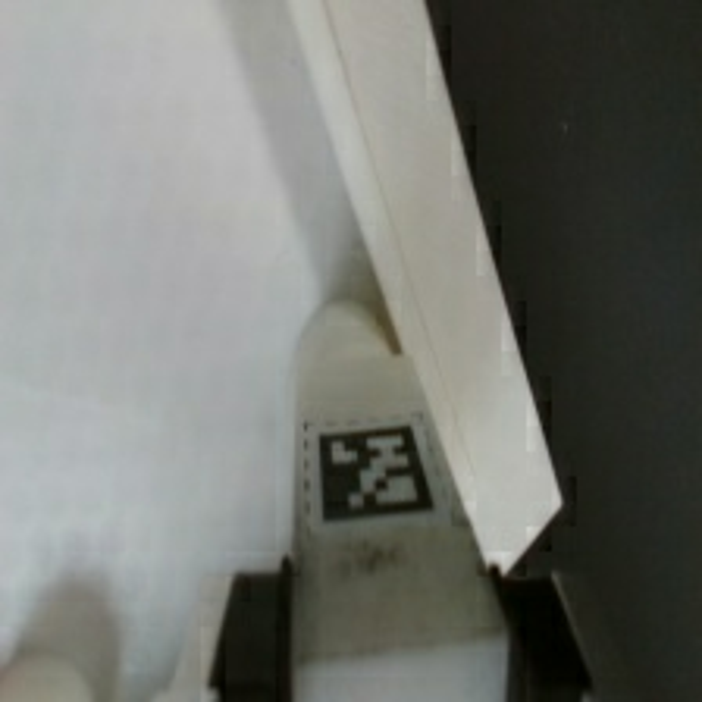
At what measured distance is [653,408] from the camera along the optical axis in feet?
0.589

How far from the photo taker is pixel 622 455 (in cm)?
18.1

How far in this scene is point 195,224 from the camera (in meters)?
0.142

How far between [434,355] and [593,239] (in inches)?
2.75

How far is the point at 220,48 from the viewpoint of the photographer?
13.6cm

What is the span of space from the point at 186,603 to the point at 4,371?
0.214 ft

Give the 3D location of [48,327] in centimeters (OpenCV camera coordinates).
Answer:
(-8.7, -0.3, 14.1)

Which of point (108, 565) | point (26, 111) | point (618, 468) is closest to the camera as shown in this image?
point (26, 111)

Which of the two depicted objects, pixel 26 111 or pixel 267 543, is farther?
pixel 267 543

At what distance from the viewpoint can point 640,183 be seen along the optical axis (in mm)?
165

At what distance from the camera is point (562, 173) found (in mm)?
160

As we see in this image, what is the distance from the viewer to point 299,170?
0.144 m

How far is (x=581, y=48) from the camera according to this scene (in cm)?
15.4

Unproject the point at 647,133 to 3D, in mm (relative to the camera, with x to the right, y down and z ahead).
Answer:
(95, -39, 162)

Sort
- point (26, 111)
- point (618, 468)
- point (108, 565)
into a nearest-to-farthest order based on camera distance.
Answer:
point (26, 111) < point (108, 565) < point (618, 468)

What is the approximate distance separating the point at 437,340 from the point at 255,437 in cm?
6.1

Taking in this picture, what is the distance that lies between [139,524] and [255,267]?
0.058m

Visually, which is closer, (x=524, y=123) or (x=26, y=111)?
(x=26, y=111)

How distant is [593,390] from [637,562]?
4.7 centimetres

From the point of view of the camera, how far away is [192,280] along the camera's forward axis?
145 millimetres

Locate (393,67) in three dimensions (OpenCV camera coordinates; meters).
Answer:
(0.009, -0.037, 0.118)

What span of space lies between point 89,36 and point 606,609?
0.204 metres
